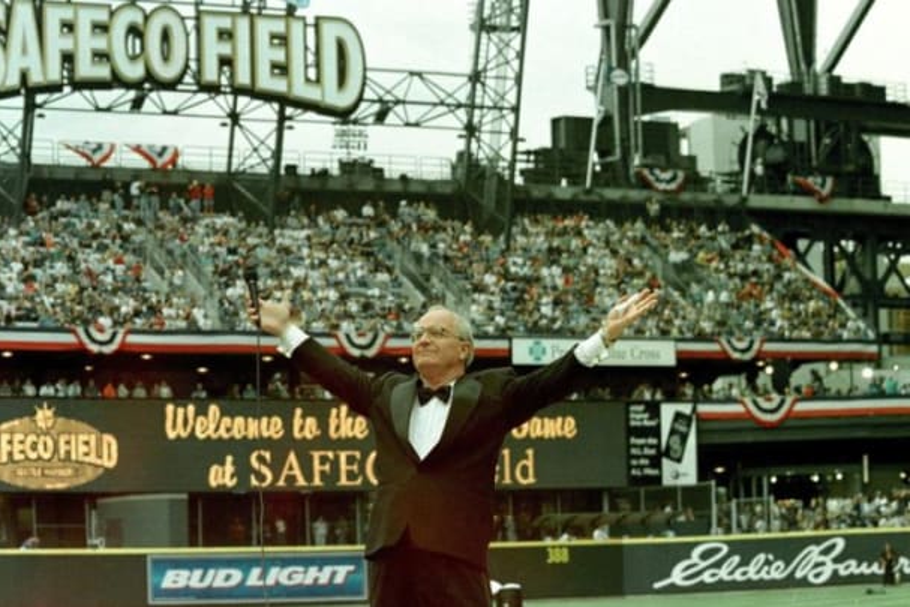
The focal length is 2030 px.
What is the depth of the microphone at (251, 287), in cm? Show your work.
Edge pixels: (248, 265), (257, 315)
Real size parallel to the image plane ≈ 29.6 cm
Size in the image = √((257 - 248)² + (315 - 265)²) = 51 px
Depth = focal length · real size / size in the image = 2030 · 29.6 / 51 = 1178.2 cm
